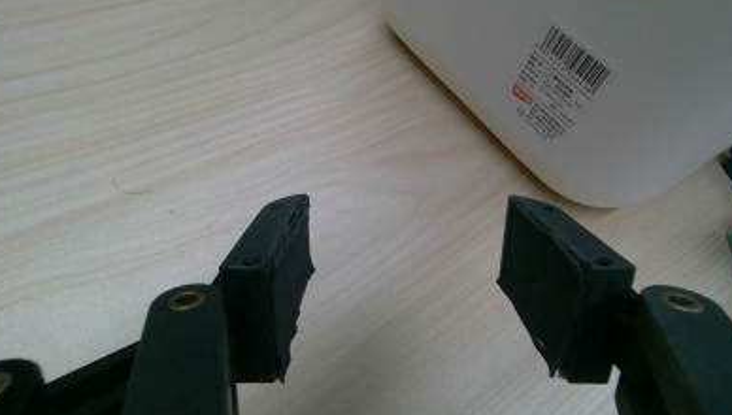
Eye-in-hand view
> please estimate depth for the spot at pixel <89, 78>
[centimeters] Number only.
18.2
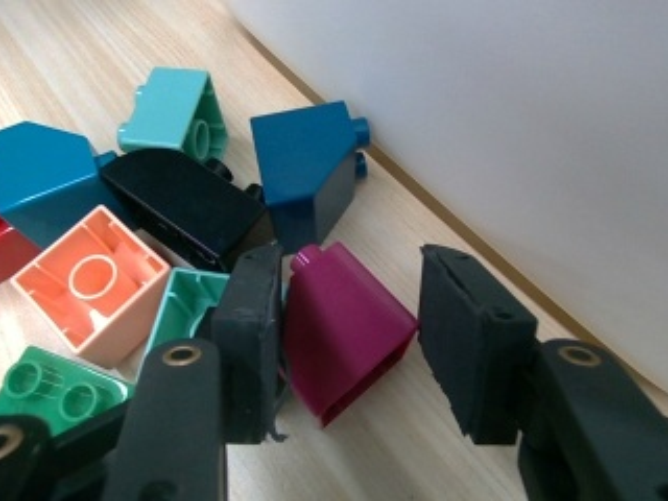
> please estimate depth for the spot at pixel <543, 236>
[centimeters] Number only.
11.4
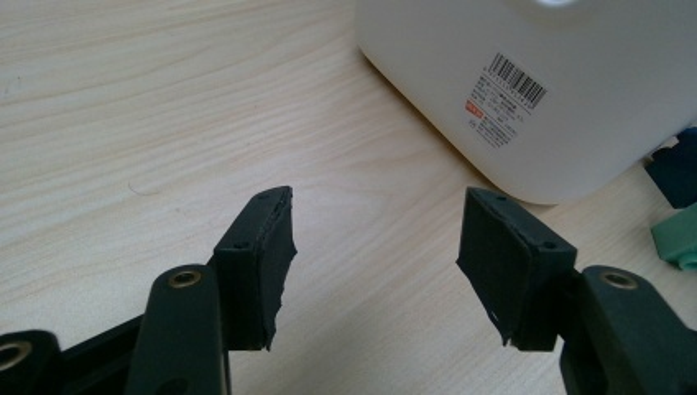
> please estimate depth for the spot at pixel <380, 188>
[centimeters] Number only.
17.4
